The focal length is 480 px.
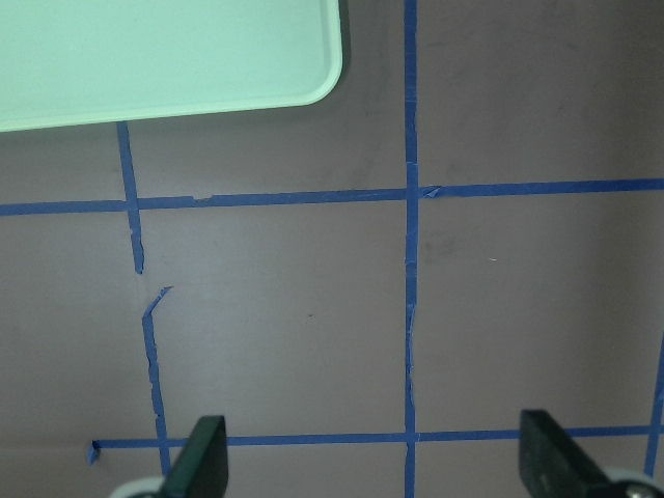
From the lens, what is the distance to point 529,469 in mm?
139

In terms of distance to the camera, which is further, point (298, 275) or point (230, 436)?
point (230, 436)

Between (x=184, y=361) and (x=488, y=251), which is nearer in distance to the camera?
(x=488, y=251)

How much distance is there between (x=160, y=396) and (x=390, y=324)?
0.770ft

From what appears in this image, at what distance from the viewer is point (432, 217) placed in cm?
42.4

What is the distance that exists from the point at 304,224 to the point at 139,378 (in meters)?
0.22

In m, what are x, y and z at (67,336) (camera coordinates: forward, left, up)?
(0.454, 0.251, -0.081)

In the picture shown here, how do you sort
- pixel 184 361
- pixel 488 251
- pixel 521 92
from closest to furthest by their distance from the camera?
pixel 521 92 < pixel 488 251 < pixel 184 361

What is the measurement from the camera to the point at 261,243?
1.411ft

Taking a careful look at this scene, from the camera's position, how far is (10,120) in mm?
402

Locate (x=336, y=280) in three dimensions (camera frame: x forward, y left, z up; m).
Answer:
(0.439, -0.003, -0.027)

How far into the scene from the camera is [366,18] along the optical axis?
15.10 inches

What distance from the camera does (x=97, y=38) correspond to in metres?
0.39

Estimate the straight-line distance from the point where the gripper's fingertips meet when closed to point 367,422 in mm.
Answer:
334

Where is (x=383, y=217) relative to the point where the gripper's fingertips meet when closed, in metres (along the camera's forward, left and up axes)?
(0.263, -0.032, 0.087)

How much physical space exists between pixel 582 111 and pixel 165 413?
0.47 m

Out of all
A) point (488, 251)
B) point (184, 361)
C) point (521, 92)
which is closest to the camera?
point (521, 92)

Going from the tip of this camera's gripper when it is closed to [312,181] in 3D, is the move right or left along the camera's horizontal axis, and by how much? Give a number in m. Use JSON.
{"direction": "left", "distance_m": 0.030}

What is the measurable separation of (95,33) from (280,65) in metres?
0.15

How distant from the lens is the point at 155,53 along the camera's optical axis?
389 mm

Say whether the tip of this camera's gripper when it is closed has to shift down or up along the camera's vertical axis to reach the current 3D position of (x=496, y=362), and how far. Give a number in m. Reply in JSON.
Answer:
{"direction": "down", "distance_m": 0.049}

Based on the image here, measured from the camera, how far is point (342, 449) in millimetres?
482

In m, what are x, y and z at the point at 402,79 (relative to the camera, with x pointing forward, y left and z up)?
(0.395, -0.056, 0.141)

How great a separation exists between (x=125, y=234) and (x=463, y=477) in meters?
0.41

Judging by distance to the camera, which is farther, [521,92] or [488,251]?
[488,251]

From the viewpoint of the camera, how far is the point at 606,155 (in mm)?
409

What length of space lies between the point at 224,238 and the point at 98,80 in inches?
6.48
